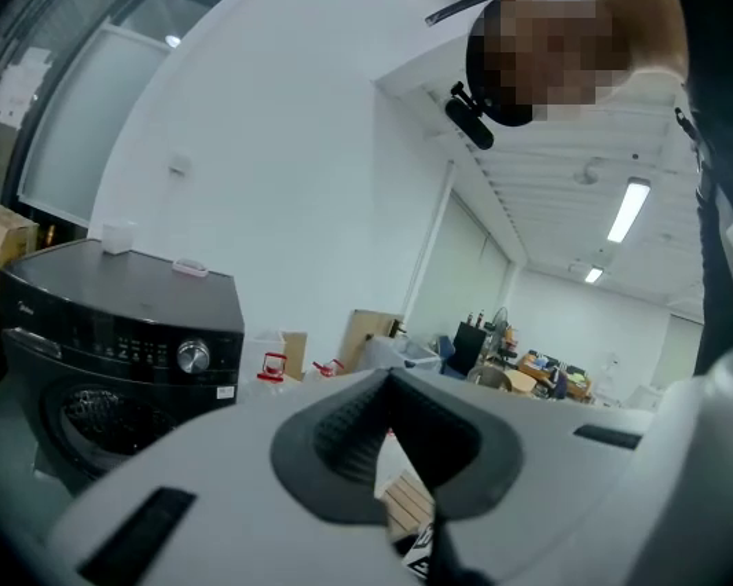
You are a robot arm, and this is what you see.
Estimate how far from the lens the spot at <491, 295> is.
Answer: I'd say 395.8 cm.
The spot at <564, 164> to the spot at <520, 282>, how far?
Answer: roughly 401.1 cm
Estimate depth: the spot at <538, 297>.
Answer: 415.6 cm from the camera.
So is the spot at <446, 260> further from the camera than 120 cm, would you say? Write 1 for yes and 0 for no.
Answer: 1
